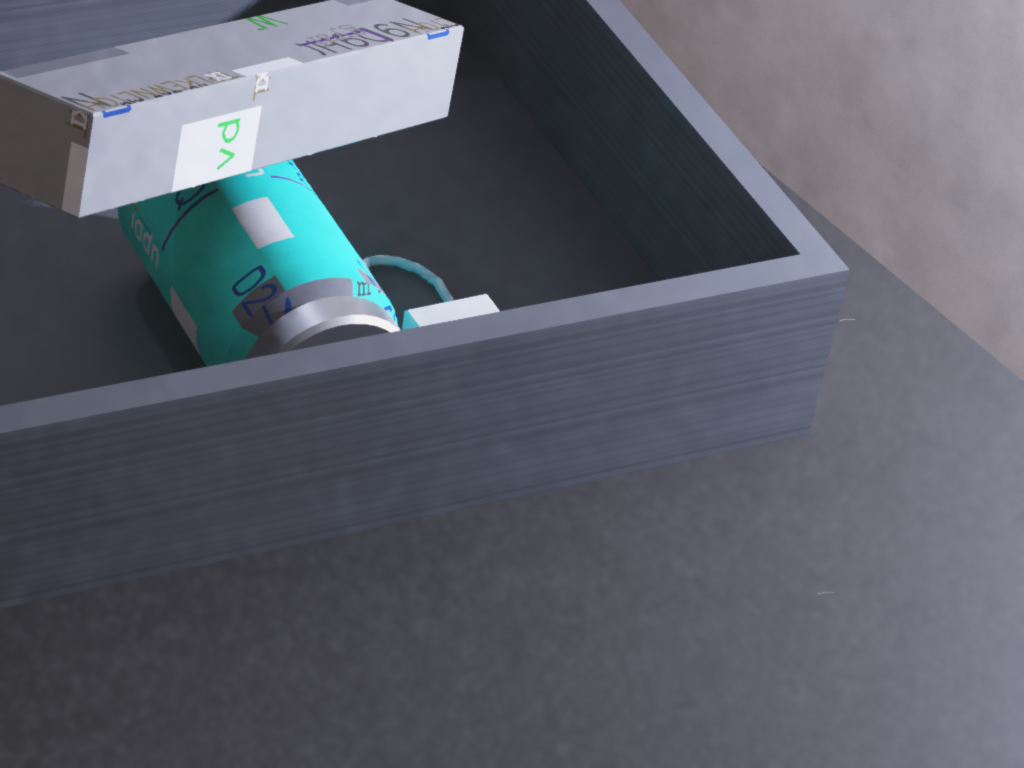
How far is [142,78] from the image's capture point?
3.699ft

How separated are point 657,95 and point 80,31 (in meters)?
0.239

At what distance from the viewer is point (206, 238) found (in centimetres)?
117.9

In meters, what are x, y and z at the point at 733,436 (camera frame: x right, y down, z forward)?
(0.079, 0.019, 1.216)

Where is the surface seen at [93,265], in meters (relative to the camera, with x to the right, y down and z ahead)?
(-0.153, -0.043, 1.250)

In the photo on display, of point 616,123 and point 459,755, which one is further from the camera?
point 616,123

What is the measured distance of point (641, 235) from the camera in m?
1.296

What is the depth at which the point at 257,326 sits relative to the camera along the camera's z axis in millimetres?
1151

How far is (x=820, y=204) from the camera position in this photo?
1.873 m

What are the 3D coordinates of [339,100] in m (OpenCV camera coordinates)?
(-0.061, -0.100, 1.201)

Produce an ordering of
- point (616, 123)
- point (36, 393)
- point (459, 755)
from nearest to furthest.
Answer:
point (459, 755), point (36, 393), point (616, 123)

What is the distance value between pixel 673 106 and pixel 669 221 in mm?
45

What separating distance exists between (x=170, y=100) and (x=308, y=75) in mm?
76

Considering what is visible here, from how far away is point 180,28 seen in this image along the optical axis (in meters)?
1.364

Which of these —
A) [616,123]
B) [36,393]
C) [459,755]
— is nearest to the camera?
[459,755]

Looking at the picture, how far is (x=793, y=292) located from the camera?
118.2 cm

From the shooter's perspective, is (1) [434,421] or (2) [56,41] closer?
(1) [434,421]

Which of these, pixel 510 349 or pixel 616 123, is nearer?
pixel 510 349

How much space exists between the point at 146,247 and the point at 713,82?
0.759 m

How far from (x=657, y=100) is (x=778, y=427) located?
13.4cm

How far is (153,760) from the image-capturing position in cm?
106.3

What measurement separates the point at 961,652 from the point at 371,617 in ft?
0.657

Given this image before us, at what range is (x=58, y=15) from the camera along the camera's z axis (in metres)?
1.333
